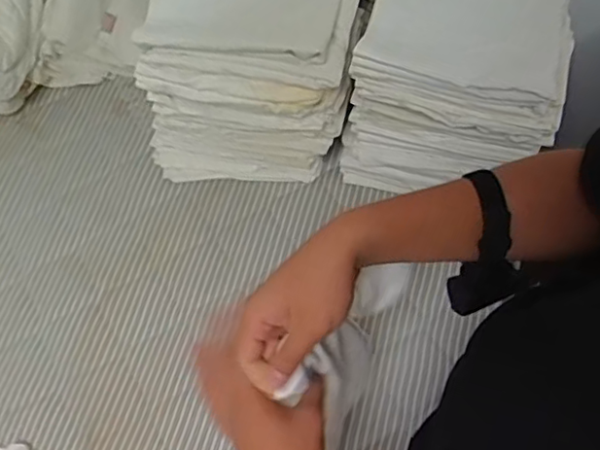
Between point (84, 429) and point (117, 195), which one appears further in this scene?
point (117, 195)

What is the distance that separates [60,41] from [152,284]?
0.444 meters

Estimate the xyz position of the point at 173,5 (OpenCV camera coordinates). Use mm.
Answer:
(-171, -298, 840)

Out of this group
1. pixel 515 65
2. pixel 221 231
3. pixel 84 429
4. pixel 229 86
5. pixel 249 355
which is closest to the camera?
pixel 249 355

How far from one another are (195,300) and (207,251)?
0.276 ft

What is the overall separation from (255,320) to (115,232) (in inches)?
24.97

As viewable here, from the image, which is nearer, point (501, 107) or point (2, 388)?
point (501, 107)

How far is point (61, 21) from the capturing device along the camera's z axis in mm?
1063

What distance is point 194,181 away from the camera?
3.476ft

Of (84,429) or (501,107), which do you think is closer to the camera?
(501,107)

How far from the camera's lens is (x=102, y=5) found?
111.0 centimetres

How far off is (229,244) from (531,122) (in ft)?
1.665

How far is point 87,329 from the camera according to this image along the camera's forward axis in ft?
3.298

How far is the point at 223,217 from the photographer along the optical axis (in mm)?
1049

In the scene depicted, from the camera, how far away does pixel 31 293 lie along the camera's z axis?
3.413 ft

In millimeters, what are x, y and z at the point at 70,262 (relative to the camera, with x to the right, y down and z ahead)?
(-378, 62, 1054)

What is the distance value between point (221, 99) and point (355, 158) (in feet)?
0.795

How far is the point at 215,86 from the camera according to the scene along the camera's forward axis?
0.854 m

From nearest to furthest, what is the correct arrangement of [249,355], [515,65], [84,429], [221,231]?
1. [249,355]
2. [515,65]
3. [84,429]
4. [221,231]

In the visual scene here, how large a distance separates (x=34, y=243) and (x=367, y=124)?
59.3cm

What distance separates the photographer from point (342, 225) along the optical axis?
0.504 m

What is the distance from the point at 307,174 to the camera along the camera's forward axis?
1.032 m

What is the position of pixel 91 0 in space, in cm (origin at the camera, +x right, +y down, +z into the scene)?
(-36.5, -39.6, 109.9)
